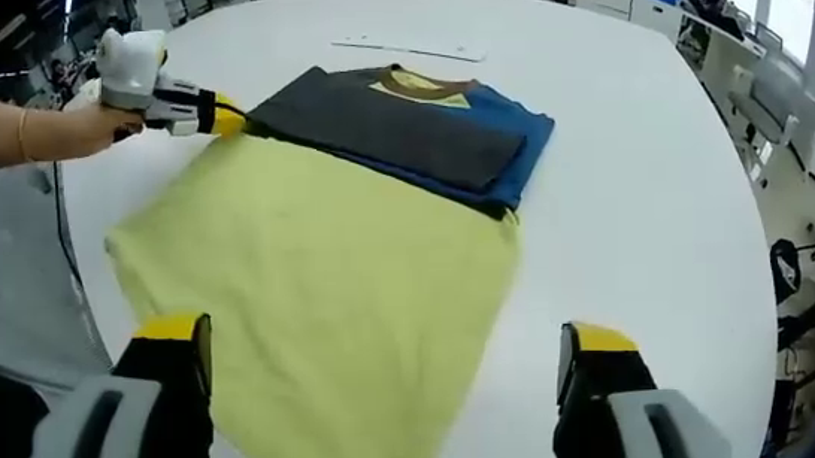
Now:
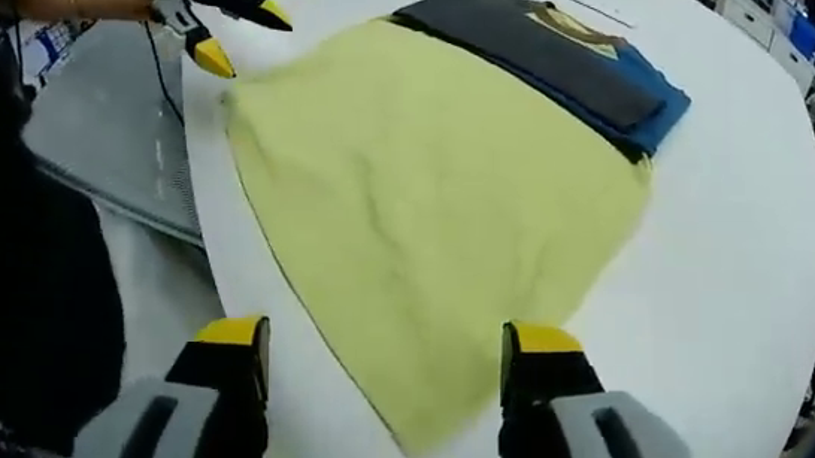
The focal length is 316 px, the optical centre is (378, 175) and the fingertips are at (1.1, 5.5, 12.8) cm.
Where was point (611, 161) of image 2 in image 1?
[473, 227]
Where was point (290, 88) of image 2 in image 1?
[161, 228]
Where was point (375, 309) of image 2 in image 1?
[287, 436]
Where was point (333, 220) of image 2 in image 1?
[229, 362]
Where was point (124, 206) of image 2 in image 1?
[60, 385]
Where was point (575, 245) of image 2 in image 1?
[451, 329]
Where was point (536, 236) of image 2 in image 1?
[411, 330]
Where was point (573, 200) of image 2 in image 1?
[440, 285]
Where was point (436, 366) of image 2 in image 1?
out of view
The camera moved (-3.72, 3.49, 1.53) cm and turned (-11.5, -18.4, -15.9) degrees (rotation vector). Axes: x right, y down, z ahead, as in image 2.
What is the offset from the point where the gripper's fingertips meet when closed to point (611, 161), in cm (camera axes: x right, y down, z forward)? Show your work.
Same point in image 1: (473, 227)
Lens distortion: too large to triangulate
Depth ≈ 18.3 cm
Right of the camera ≈ 16.9 cm
Down from the camera ≈ -1.0 cm
Offset = (right, down, depth) - fingertips = (16.9, -1.0, 18.3) - (1.1, 5.5, 12.8) = (15.8, -6.5, 5.5) cm
Between the fingers? no
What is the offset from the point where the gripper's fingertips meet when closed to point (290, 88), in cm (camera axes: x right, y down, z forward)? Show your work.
Same point in image 1: (161, 228)
Lens distortion: too large to triangulate
Depth ≈ 29.9 cm
Right of the camera ≈ -8.8 cm
Down from the camera ≈ -8.7 cm
Offset = (right, down, depth) - fingertips = (-8.8, -8.7, 29.9) - (1.1, 5.5, 12.8) = (-9.9, -14.2, 17.1) cm
Between the fingers? no
